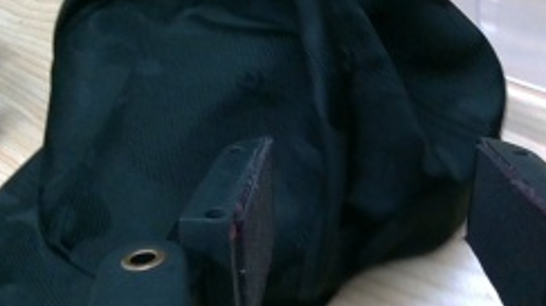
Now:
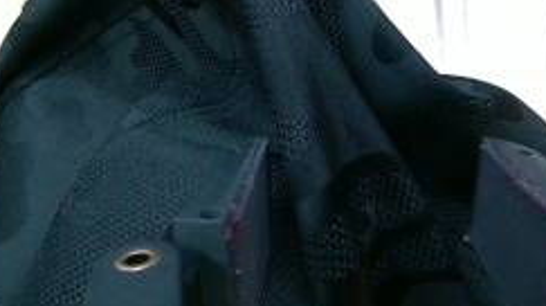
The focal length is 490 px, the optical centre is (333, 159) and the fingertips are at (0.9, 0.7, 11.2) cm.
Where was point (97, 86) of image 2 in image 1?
[144, 14]
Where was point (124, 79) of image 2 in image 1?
[166, 8]
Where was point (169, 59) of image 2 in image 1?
out of view
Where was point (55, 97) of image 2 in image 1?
[111, 23]
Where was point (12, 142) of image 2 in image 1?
[76, 59]
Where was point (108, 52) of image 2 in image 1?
out of view
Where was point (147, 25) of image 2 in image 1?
out of view
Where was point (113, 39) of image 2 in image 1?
out of view
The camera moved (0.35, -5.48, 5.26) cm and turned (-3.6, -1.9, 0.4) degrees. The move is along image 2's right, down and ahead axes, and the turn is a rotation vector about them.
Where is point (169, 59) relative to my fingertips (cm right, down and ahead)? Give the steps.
In image 1: out of view, so can't triangulate
Estimated depth ≈ 14.9 cm
Right of the camera = (x - centre x) * depth / focal length = (169 - 333) * 14.9 / 490 = -5.0 cm
Down from the camera = (y - centre y) * depth / focal length = (59 - 159) * 14.9 / 490 = -3.0 cm
From the fingertips = (right, down, depth) - fingertips = (-5.0, -3.0, 14.9) - (0.9, 0.7, 11.2) = (-5.9, -3.7, 3.7) cm
If I closed now, would that point be between the fingertips? no
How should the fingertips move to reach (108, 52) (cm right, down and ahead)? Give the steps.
In image 1: out of view, so can't triangulate
Estimated depth ≈ 15.6 cm
Right of the camera = (x - centre x) * depth / focal length = (108 - 333) * 15.6 / 490 = -7.2 cm
Down from the camera = (y - centre y) * depth / focal length = (52 - 159) * 15.6 / 490 = -3.4 cm
From the fingertips = (right, down, depth) - fingertips = (-7.2, -3.4, 15.6) - (0.9, 0.7, 11.2) = (-8.1, -4.1, 4.4) cm
If I closed now, would that point be between the fingertips? no
